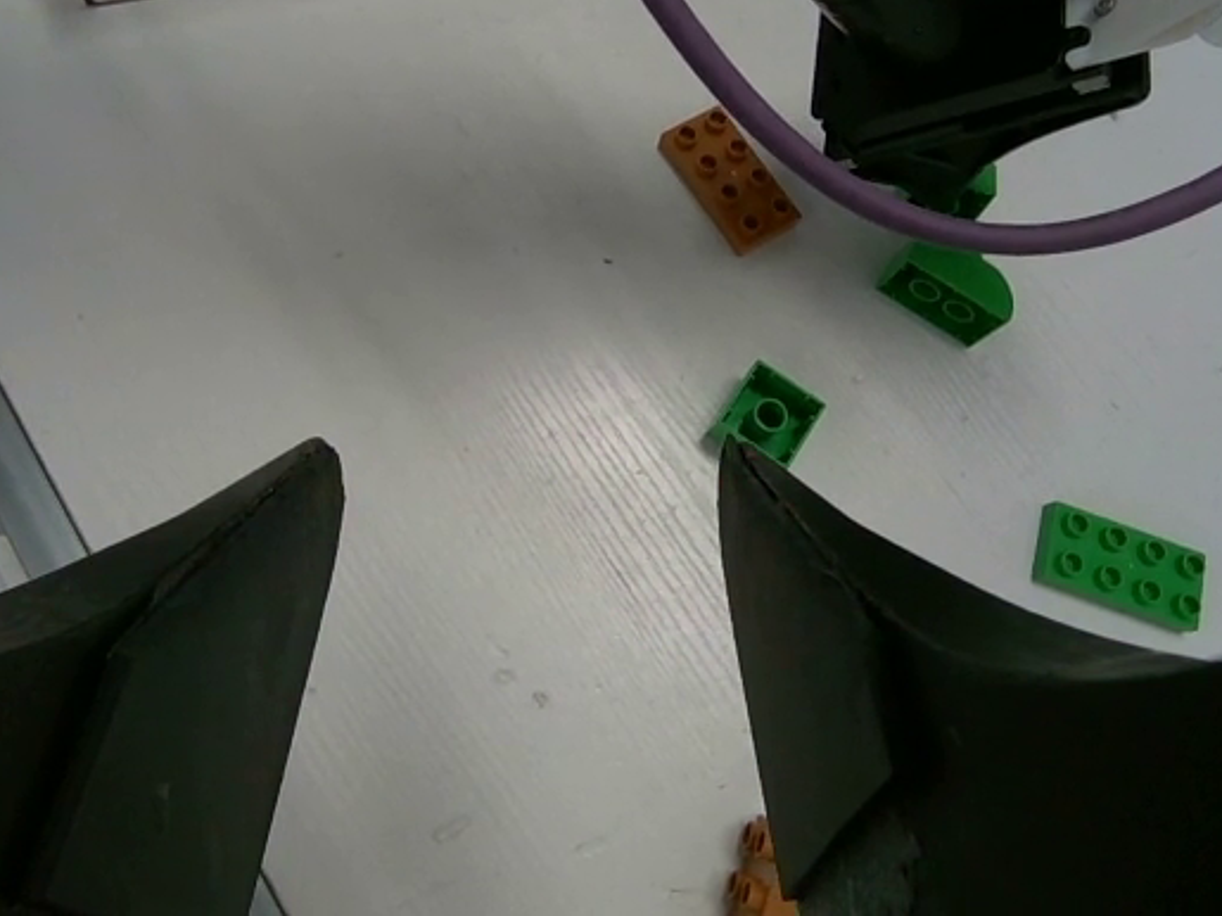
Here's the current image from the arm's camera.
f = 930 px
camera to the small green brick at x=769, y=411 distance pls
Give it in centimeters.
Looks like 36.1 centimeters.
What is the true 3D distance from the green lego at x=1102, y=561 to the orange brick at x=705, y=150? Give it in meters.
Around 0.230 meters.
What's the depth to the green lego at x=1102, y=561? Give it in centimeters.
The camera is 36.1 centimeters from the green lego at x=1102, y=561.
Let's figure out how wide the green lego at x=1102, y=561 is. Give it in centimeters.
Approximately 3.3 centimeters.
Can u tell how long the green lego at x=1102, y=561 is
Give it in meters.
Somewhere around 0.066 meters.
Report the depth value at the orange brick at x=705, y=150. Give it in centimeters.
Roughly 40.4 centimeters from the viewpoint.
